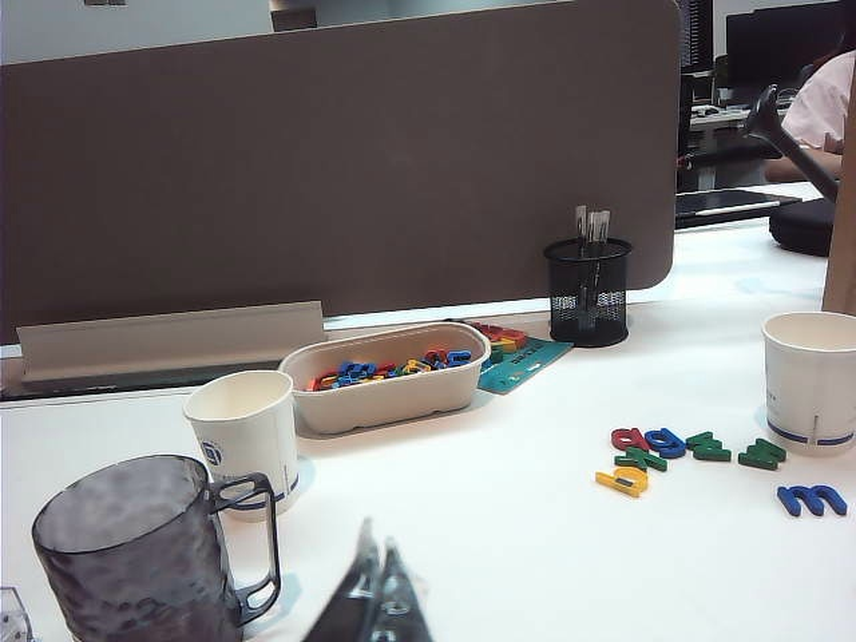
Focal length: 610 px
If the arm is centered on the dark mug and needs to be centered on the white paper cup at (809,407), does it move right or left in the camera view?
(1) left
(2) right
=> 2
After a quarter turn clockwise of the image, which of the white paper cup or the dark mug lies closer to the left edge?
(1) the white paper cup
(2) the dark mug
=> 2
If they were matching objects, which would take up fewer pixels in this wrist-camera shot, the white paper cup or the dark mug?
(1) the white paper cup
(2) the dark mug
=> 1
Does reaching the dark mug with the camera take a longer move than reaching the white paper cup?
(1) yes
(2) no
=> 2
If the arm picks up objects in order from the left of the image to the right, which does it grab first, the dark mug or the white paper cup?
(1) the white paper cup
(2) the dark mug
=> 2
